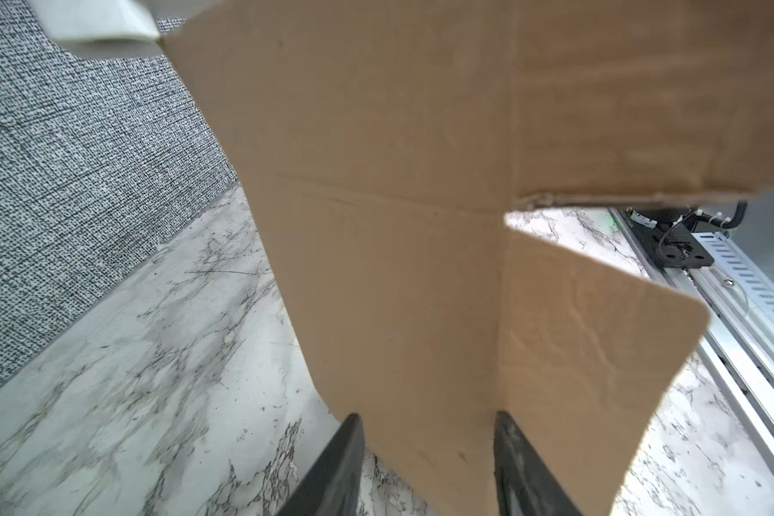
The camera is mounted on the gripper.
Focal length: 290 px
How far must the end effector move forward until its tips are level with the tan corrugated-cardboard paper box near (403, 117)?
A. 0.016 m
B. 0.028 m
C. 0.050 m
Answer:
A
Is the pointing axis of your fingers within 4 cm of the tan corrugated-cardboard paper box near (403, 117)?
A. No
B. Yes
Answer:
A
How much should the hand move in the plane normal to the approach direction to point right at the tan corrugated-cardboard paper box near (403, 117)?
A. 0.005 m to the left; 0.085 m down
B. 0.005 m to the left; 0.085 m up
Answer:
B
